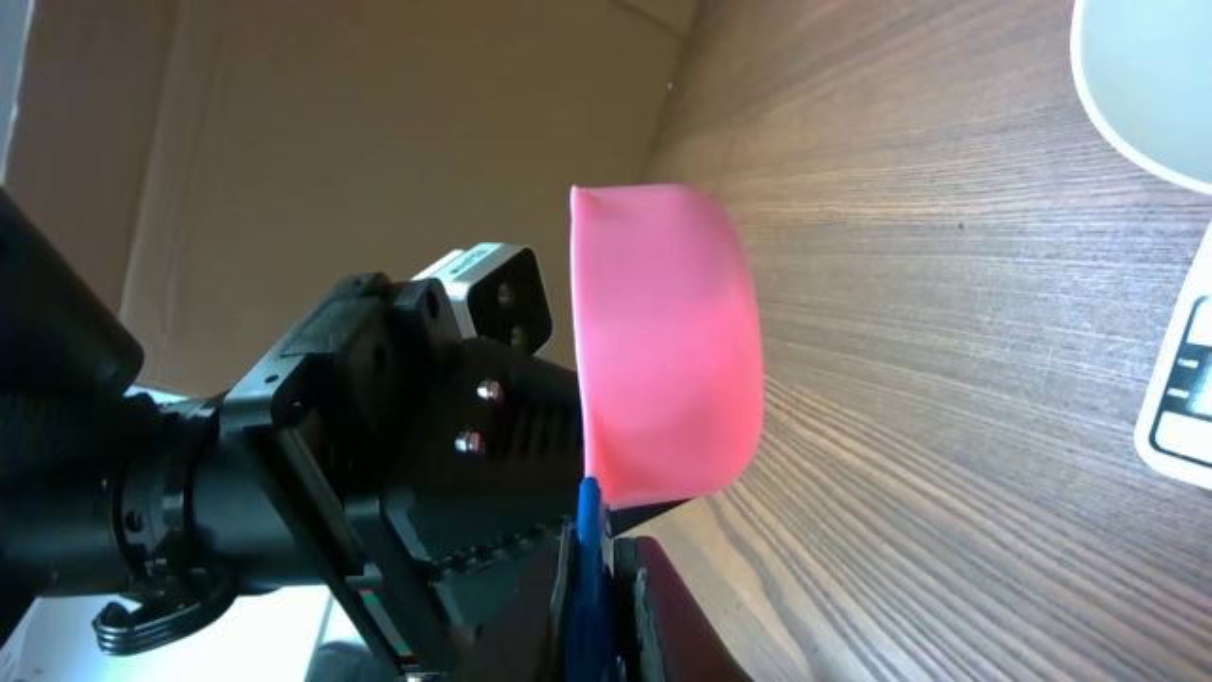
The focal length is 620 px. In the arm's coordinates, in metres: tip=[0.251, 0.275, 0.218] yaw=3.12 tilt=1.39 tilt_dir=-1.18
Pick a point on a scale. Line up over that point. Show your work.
Scale: pixel (1176, 413)
Going straight down, the gripper lands: right of the image
Gap right in the image ≈ 0.010 m (as if seen from straight overhead; perspective puts the point's pixel left of the landing spot)
Gap up in the image ≈ 0.080 m
Image right, in the arm's axes = (cos(yaw), sin(yaw)) = (cos(3.12), sin(3.12)) = (-1.000, 0.022)
Image up, in the arm's axes = (-sin(yaw), cos(yaw)) = (-0.022, -1.000)
Move = gap right × image right + gap up × image up = 0.010 × (-1.000, 0.022) + 0.080 × (-0.022, -1.000) = (-0.012, -0.080) m
New position = tip + move = (0.251, 0.275) + (-0.012, -0.080) = (0.239, 0.195) m
Distance to move = √((-0.012)² + (-0.080)²) = 0.081 m
Lined up before moving (within 0.02 m)? 0.081 ≥ 0.02, so no
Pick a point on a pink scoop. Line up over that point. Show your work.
Pink scoop: pixel (663, 281)
Going straight down, the gripper lands: right of the image
Gap right in the image ≈ 0.021 m (as if seen from straight overhead; perspective puts the point's pixel left of the landing spot)
Gap up in the image ≈ 0.045 m
Image right, in the arm's axes = (cos(yaw), sin(yaw)) = (cos(3.12), sin(3.12)) = (-1.000, 0.022)
Image up, in the arm's axes = (-sin(yaw), cos(yaw)) = (-0.022, -1.000)
Move = gap right × image right + gap up × image up = 0.021 × (-1.000, 0.022) + 0.045 × (-0.022, -1.000) = (-0.022, -0.045) m
New position = tip + move = (0.251, 0.275) + (-0.022, -0.045) = (0.229, 0.230) m
Distance to move = √((-0.022)² + (-0.045)²) = 0.050 m
Lined up before moving (within 0.02 m)? 0.050 ≥ 0.02, so no
